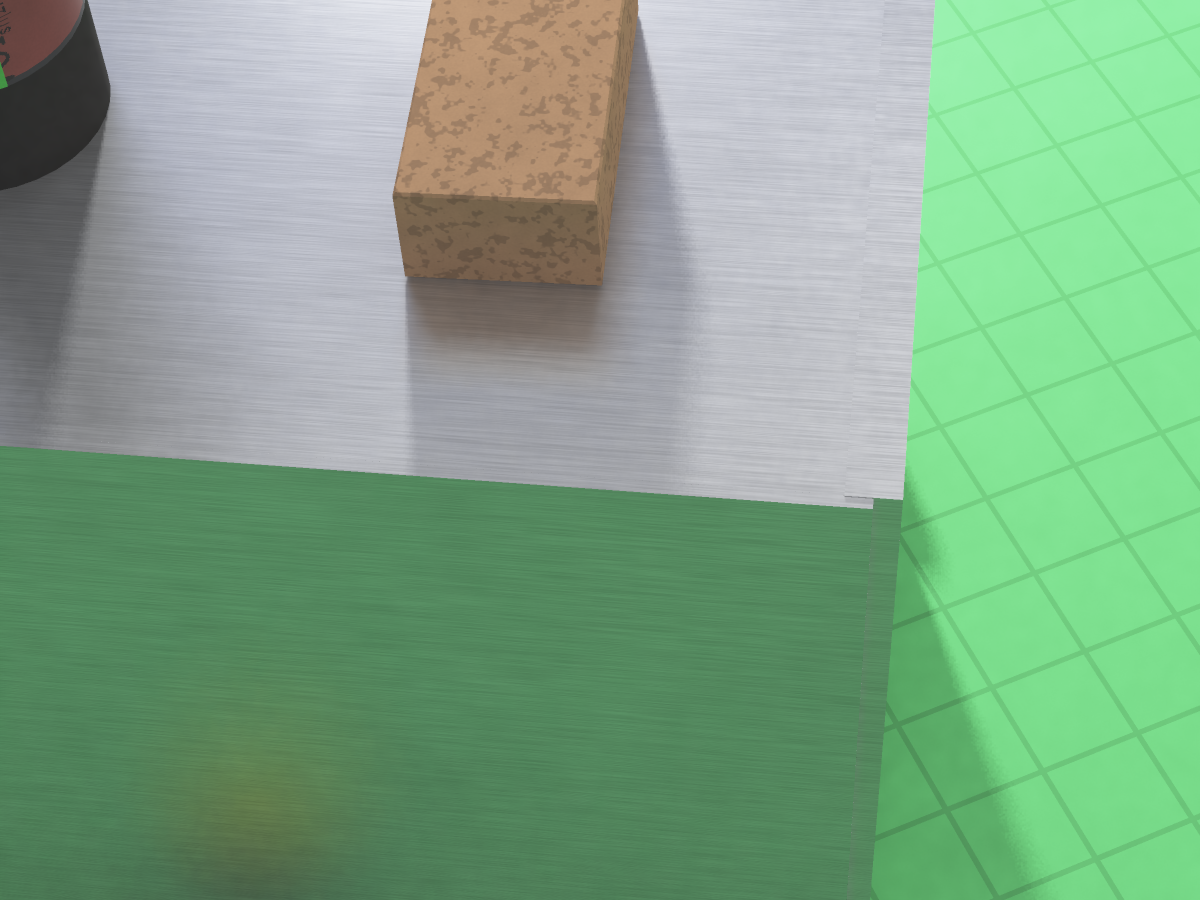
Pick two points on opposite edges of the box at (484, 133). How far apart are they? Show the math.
Actual size ≈ 6.4 cm
Endpoints: (407, 123), (619, 151)
Size in the image = √((619 − 407)² + (151 − 123)²) = 214 px
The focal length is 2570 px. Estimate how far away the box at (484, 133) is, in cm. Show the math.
Depth = focal length × actual size / size in the image = 2570 × 6.4 / 214 = 76.9 cm
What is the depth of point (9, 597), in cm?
79.3
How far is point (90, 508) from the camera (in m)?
0.75
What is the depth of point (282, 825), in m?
0.89
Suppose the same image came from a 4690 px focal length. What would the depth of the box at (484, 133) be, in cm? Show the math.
Depth = focal length × actual size / size in the image = 4690 × 6.4 / 214 = 140.3 cm
